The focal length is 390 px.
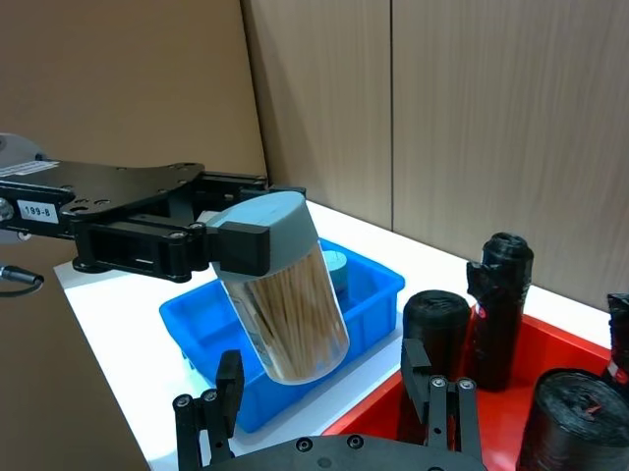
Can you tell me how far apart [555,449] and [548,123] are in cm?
38.8

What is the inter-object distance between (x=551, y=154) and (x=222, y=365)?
0.468m

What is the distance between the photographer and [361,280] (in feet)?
1.652

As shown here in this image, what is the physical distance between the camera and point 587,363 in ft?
1.093

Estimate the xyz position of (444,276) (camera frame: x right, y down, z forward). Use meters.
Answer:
(0.197, 0.060, 0.577)

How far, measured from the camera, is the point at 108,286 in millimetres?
634

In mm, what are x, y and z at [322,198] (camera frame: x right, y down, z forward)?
(22, -81, 842)

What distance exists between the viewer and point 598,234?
45.1cm

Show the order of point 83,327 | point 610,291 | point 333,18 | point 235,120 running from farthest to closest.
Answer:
point 235,120 → point 333,18 → point 83,327 → point 610,291

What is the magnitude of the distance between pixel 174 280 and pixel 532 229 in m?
0.504

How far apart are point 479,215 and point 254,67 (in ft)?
1.894

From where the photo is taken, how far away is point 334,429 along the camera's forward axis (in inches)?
11.38

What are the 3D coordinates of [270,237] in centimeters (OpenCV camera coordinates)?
(-1.6, 0.1, 15.2)

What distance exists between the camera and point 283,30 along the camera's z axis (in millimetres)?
736

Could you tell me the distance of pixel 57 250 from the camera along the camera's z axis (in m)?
0.701

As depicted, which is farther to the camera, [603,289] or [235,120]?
[235,120]

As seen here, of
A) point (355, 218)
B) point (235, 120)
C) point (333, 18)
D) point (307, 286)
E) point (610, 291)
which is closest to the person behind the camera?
point (307, 286)

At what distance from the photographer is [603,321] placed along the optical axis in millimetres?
466

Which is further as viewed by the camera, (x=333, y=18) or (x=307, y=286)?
(x=333, y=18)

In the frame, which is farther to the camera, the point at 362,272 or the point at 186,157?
the point at 186,157

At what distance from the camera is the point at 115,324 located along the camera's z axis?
544mm

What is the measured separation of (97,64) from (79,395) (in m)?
0.646

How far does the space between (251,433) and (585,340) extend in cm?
31.8
